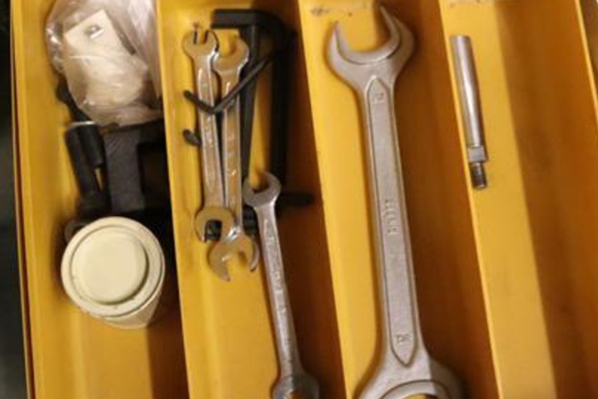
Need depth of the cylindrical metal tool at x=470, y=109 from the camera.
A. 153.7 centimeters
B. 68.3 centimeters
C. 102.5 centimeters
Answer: B. 68.3 centimeters
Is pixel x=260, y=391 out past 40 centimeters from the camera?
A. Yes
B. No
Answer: A. Yes
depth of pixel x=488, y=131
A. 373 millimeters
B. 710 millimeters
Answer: B. 710 millimeters
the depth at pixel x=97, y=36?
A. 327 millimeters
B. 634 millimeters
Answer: B. 634 millimeters
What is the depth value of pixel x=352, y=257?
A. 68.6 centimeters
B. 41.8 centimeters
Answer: A. 68.6 centimeters
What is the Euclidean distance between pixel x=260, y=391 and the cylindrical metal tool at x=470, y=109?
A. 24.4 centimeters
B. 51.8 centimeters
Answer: A. 24.4 centimeters
